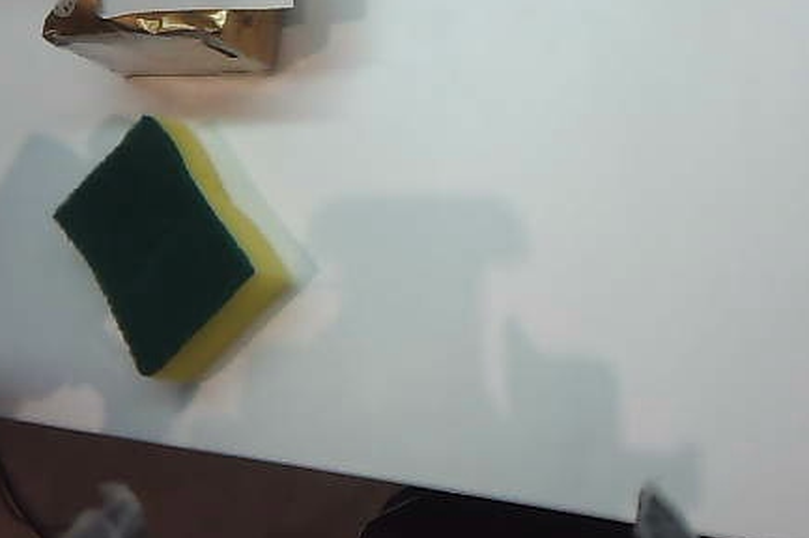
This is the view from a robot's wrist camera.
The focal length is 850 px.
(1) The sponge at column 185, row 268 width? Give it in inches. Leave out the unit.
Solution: 2.8
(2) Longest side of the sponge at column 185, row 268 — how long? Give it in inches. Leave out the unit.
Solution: 4.2
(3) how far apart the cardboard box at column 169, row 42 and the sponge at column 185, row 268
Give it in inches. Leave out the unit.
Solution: 4.0
